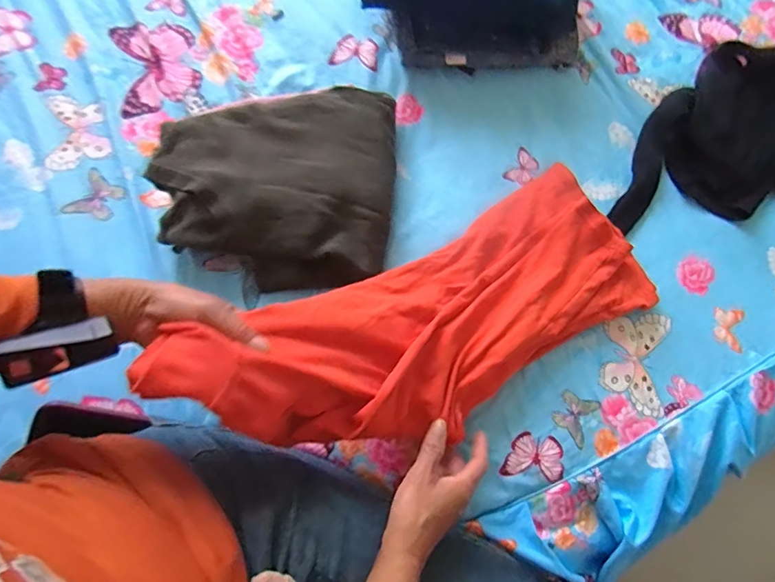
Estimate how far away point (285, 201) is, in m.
0.53
